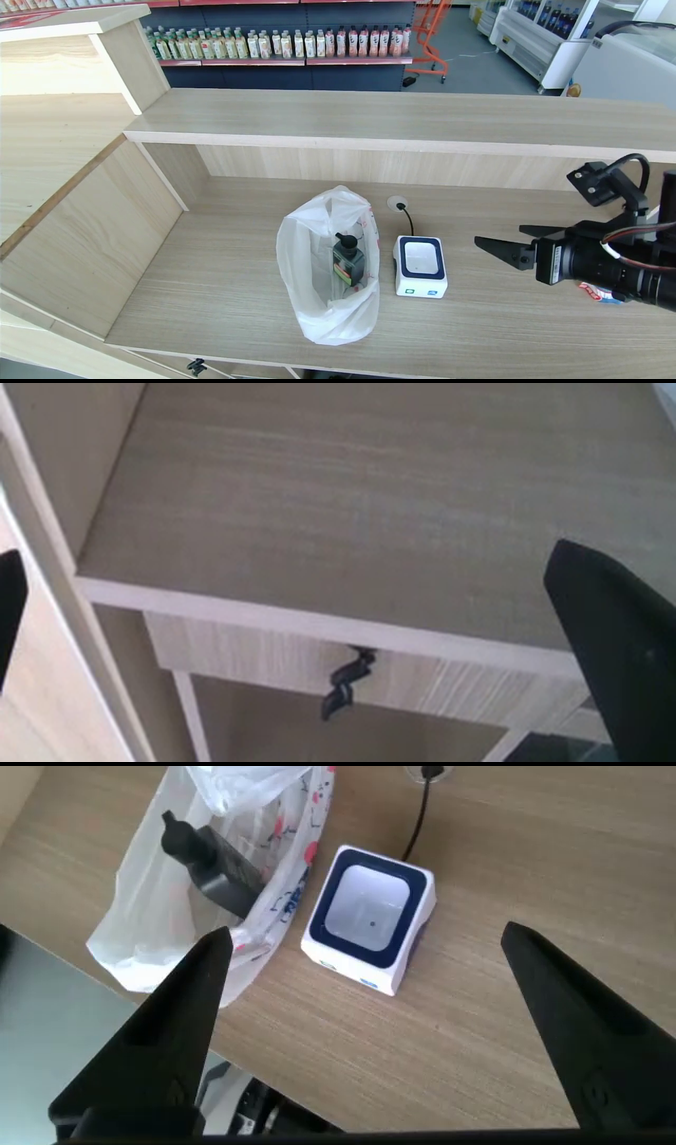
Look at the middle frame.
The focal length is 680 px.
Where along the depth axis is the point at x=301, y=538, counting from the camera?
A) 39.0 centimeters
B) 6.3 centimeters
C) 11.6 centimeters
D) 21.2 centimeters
A)
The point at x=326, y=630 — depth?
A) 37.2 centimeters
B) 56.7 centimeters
A)
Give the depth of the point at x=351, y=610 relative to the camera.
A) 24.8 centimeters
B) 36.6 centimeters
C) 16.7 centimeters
B)
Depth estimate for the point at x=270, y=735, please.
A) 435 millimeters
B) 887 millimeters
B)
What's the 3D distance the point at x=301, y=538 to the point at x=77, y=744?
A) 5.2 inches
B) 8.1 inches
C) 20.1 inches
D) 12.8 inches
D)
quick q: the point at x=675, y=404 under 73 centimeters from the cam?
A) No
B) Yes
B)
